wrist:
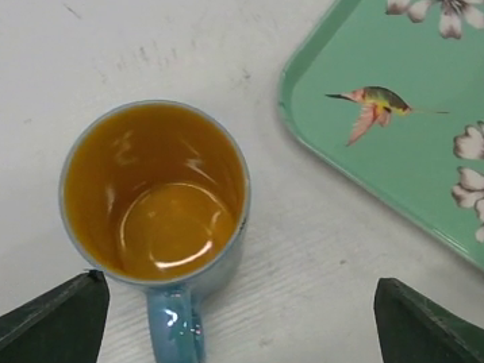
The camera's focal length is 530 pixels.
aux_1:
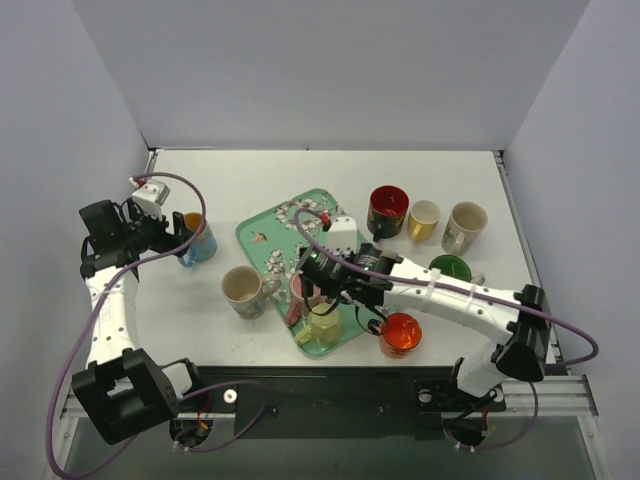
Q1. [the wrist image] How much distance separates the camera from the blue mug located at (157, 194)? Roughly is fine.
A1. about 34 cm

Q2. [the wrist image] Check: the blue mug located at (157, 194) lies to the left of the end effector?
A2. yep

